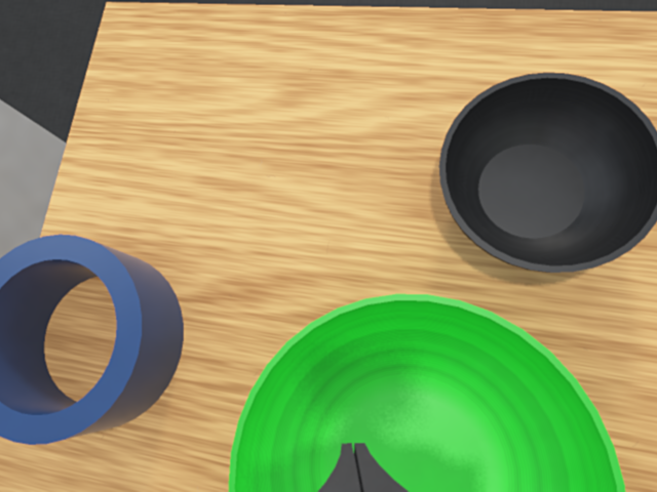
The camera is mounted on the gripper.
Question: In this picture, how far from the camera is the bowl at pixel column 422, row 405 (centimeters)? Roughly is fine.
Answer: 24 cm

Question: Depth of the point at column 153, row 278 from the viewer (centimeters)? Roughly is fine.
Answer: 26 cm

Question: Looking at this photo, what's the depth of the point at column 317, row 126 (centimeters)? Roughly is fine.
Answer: 29 cm

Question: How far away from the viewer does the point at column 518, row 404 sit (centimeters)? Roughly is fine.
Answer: 23 cm

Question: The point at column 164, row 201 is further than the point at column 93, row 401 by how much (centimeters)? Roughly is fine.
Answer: 7 cm

